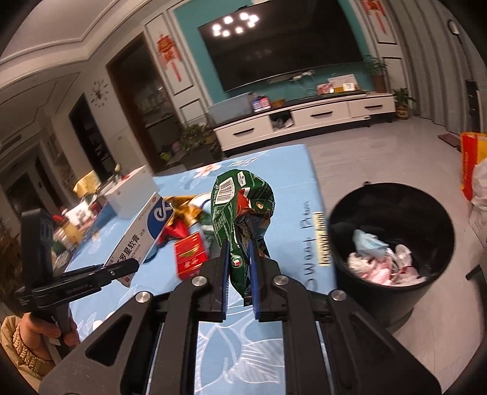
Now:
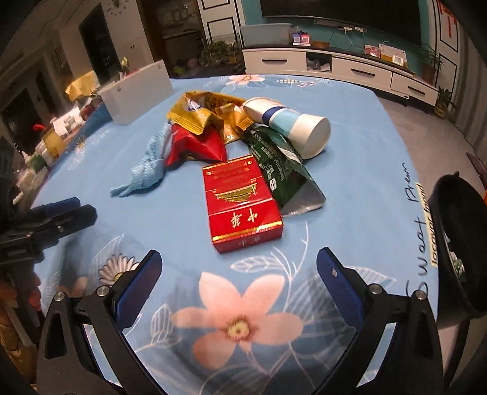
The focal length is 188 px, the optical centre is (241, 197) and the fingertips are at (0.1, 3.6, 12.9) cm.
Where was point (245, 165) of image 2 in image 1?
[194, 238]
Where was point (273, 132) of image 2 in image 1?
[207, 216]
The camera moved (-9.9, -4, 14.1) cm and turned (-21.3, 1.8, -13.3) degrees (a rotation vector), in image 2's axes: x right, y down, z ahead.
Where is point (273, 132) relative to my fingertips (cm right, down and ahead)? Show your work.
Same point in image 1: (207, 216)
Lens distortion: small
With the camera's turn undone = (207, 216) rotated by (21.3, -1.8, 13.3) degrees = (204, 136)
Shift in x = 204 - 273 = -69 px
Pixels from centre = 204 - 241 = -37 px
Depth = (focal length * move right - pixels from centre * move ahead) / shift = (188 * (-9.9) - (-37) * 14.1) / (-69) = (-1861.2 - (-521.7)) / (-69) = -1339.5 / (-69) = 19.4 cm
Right of the camera: about 3.6 cm
Down from the camera: about -7.1 cm
Offset = (right, down, depth) - fingertips = (3.6, -7.1, 19.4) - (0.1, 3.6, 12.9) = (3.5, -10.7, 6.5) cm
Between the fingers? no
